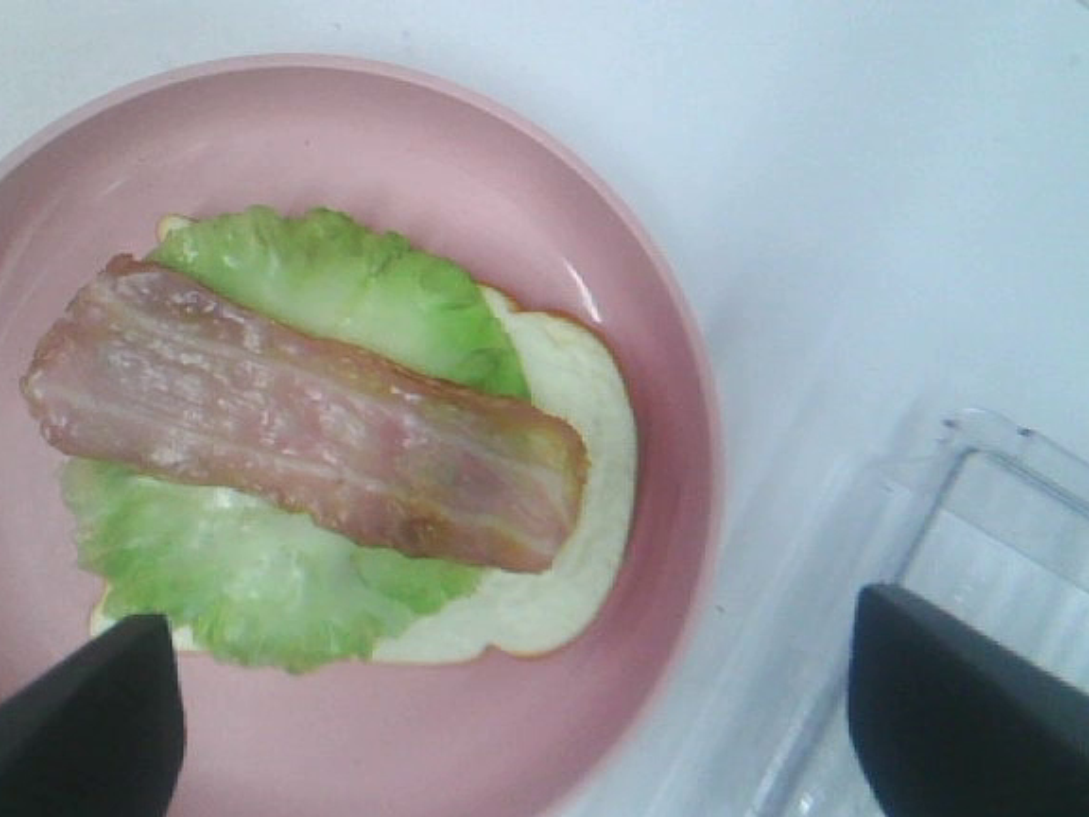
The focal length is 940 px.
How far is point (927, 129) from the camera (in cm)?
28.8
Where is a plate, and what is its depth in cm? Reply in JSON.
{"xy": [343, 776], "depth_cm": 25.8}
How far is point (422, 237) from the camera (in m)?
0.257
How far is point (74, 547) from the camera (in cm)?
24.6
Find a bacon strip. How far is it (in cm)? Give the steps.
Pixel: (163, 379)
Endpoints: (46, 336), (574, 520)
Apparent size = √((574 − 46)² + (520 − 336)²) = 559 px
Physical size ≈ 13.4 cm
Distance from the camera = focal length × physical size / apparent size = 940 × 13.4 / 559 = 22.5 cm
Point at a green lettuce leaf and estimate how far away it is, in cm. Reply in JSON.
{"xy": [267, 587], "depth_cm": 23.3}
